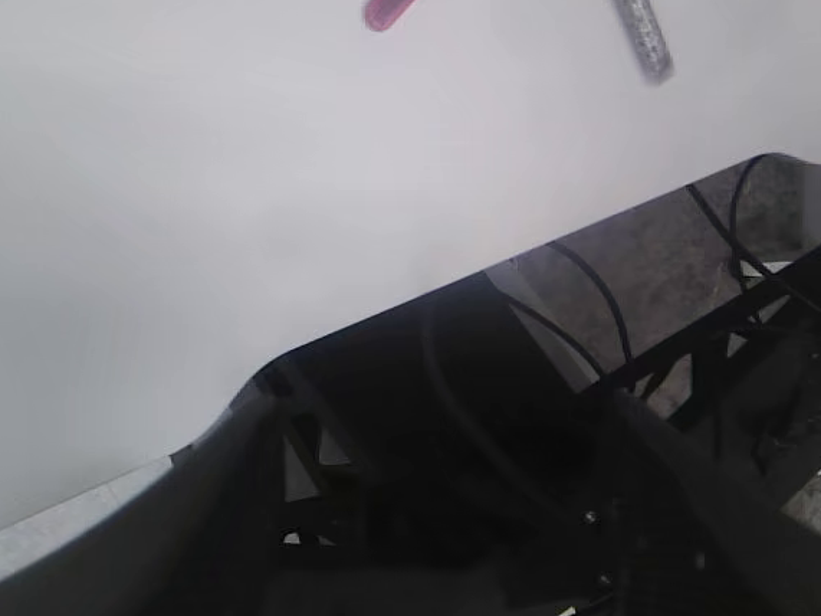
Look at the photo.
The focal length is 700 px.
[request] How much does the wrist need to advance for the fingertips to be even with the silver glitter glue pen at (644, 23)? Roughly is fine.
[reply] Looks like 30 centimetres.
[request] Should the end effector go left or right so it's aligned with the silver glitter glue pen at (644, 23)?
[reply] My answer: right.
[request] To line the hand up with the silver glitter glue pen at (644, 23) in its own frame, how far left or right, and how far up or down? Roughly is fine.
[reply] Move the gripper 11 centimetres to the right and 5 centimetres up.
